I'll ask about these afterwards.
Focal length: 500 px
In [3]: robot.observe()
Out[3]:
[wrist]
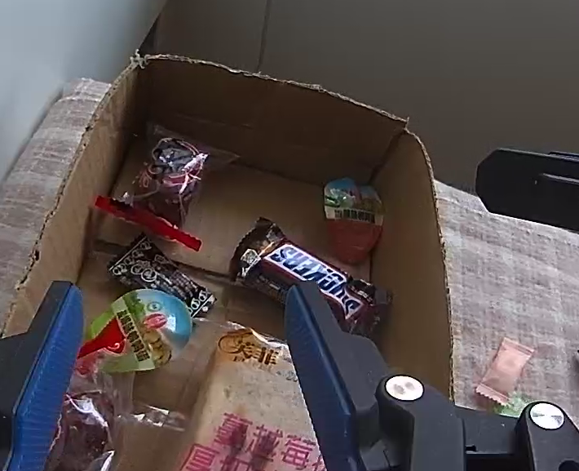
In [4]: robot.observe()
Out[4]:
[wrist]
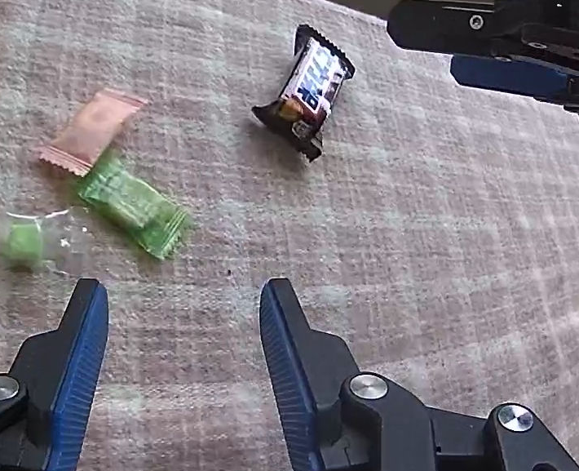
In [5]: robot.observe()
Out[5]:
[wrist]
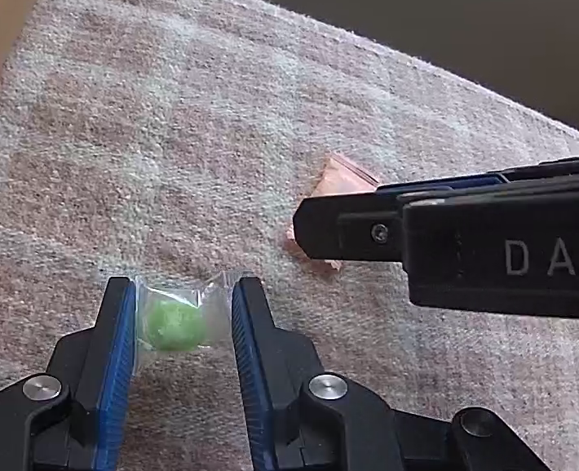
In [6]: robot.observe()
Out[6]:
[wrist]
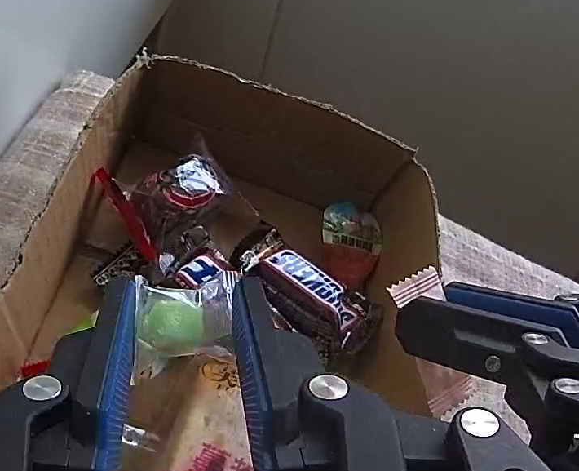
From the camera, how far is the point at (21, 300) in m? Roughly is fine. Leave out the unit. 0.17
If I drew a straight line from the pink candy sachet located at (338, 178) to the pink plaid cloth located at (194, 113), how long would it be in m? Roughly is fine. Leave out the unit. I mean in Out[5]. 0.06
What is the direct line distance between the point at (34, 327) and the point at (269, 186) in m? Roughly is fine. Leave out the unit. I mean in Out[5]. 0.09
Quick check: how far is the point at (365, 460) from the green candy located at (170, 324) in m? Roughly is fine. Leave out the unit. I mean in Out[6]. 0.07
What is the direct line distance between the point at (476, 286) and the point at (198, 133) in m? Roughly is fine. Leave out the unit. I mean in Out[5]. 0.12
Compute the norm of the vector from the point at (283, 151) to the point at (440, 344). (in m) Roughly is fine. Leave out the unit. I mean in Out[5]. 0.09
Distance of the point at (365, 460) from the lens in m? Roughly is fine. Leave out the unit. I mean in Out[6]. 0.07
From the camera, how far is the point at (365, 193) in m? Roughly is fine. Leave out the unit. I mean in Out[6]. 0.30
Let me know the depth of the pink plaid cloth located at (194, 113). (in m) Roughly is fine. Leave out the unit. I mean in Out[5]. 0.18
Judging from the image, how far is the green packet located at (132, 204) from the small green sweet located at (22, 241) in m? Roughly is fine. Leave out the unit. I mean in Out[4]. 0.05
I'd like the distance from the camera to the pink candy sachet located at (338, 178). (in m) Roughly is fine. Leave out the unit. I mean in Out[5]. 0.19
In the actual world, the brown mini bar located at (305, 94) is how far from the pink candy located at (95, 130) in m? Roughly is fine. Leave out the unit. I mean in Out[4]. 0.10
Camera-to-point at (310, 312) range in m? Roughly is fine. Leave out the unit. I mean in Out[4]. 0.22
